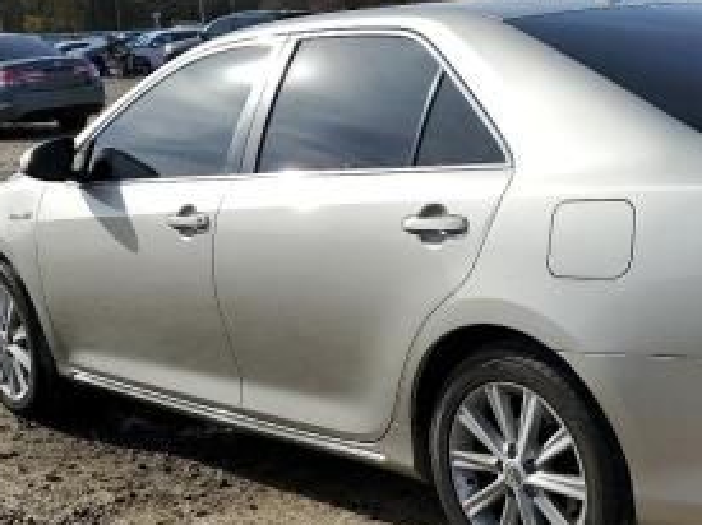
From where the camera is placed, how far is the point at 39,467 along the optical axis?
18.1ft

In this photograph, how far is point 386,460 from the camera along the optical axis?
13.8 feet

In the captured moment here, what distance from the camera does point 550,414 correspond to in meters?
3.68

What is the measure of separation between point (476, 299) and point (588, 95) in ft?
2.03

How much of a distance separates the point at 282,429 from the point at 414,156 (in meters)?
1.04

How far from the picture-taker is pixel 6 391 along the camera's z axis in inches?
243

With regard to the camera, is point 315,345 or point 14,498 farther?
point 14,498

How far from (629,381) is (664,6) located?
167 centimetres

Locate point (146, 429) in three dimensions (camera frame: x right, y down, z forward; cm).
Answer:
(-84, 70, 594)

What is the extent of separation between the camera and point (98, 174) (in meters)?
5.36

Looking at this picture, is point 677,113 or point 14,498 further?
point 14,498

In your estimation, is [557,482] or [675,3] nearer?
[557,482]

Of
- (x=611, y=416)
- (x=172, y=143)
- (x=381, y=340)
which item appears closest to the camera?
(x=611, y=416)

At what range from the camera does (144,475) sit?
534 centimetres

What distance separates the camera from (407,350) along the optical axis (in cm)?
400

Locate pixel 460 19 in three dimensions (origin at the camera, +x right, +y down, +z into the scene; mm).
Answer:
(332, -726, 4277)

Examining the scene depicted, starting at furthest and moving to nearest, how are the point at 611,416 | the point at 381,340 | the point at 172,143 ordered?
the point at 172,143 > the point at 381,340 > the point at 611,416

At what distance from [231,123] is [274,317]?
74cm

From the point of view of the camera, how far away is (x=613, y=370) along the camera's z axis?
3419 mm

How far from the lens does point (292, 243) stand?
436 cm

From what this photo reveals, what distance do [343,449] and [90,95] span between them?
54.7 ft

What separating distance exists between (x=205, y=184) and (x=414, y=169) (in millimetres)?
981

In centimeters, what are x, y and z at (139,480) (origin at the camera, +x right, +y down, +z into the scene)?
(-78, 81, 528)
